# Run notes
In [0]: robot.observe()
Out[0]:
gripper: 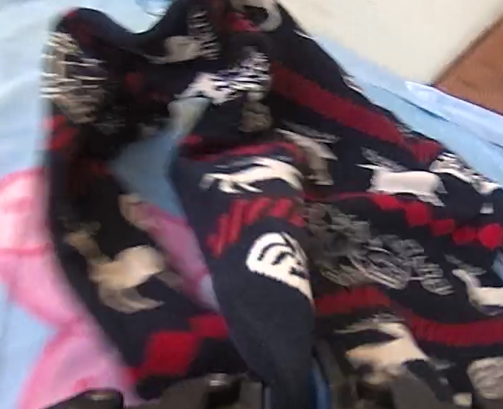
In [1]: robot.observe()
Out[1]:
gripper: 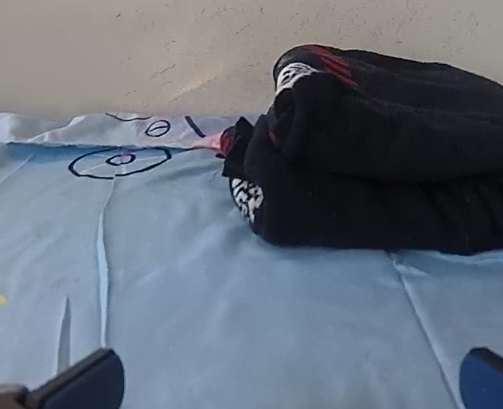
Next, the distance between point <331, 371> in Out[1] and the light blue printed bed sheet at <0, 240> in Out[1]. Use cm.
around 20.3 cm
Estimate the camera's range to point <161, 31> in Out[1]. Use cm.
around 46.0 cm
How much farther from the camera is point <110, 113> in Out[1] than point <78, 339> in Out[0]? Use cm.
26.0 cm
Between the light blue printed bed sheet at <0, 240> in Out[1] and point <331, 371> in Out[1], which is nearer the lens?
point <331, 371> in Out[1]
